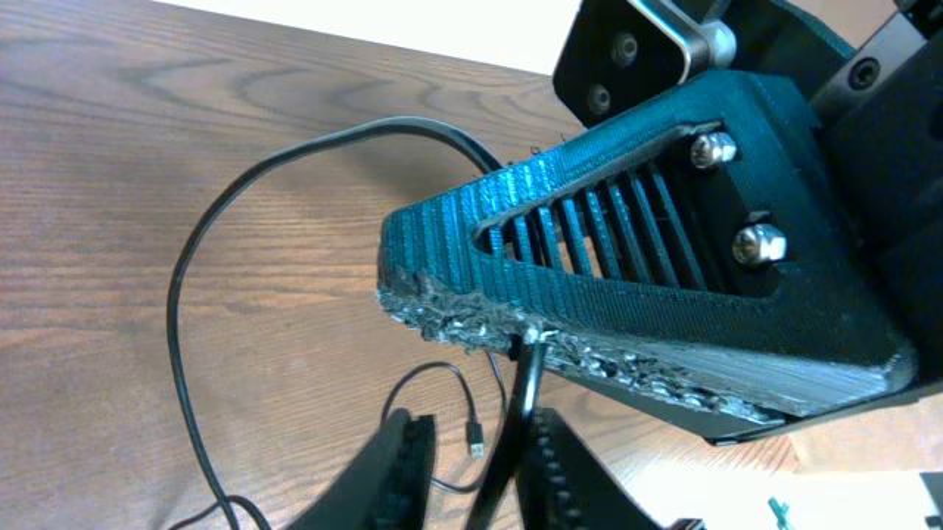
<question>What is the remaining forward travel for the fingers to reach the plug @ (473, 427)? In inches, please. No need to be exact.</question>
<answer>~12 in</answer>
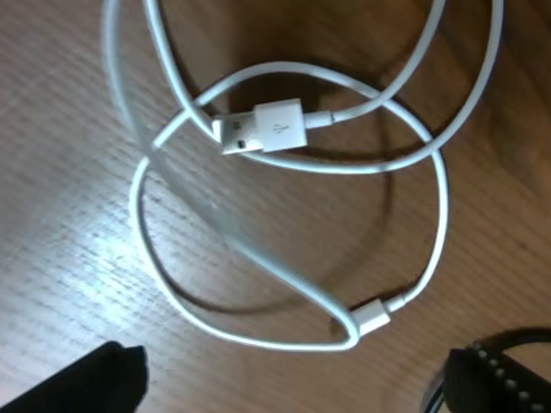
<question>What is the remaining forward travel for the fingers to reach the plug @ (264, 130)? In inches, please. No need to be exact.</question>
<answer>~2 in</answer>
